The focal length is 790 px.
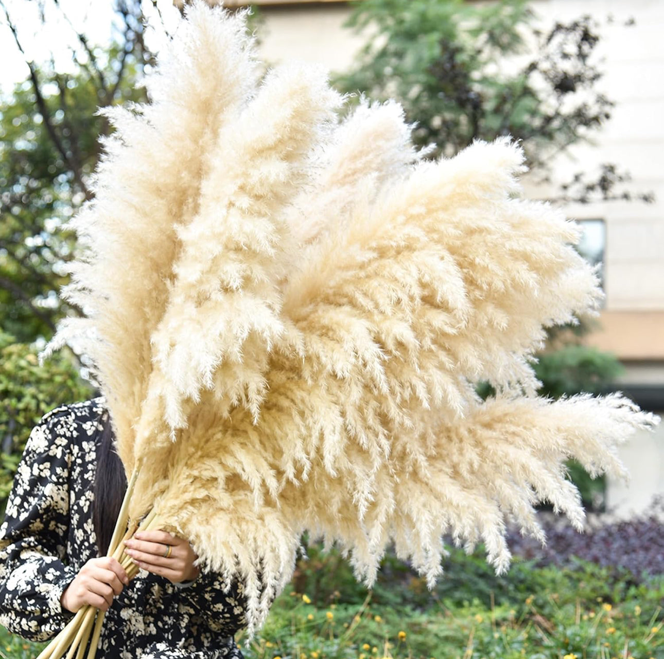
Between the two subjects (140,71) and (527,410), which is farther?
(140,71)

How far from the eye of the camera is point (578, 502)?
5.68 ft

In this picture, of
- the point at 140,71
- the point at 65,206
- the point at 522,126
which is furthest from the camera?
the point at 65,206

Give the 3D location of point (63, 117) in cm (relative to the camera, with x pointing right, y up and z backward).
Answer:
(-193, 153, -568)

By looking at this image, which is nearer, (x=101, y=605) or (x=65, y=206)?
(x=101, y=605)

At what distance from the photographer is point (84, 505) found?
1.96 metres

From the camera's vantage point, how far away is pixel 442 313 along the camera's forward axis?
1.62 metres

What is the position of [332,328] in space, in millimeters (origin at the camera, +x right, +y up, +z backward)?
(1, 1, -1612)

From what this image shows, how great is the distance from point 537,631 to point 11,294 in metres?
6.80

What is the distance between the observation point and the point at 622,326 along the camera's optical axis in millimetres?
10125

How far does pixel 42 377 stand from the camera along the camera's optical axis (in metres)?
3.91

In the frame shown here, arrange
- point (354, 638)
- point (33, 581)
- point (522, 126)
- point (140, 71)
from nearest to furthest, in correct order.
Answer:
point (33, 581) → point (354, 638) → point (140, 71) → point (522, 126)

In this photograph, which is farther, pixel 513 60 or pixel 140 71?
pixel 513 60

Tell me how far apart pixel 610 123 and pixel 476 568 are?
7.47 metres

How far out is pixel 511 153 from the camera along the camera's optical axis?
158 centimetres

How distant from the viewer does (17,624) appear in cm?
181

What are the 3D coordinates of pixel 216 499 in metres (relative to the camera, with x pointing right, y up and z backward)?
(-0.24, -0.35, -1.63)

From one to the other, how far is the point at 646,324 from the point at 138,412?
31.4ft

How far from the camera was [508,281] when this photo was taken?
63.5 inches

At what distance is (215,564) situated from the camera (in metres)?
1.57

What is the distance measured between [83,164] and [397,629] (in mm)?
5470

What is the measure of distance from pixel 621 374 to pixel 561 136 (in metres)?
2.80

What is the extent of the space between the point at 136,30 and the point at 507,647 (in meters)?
4.06
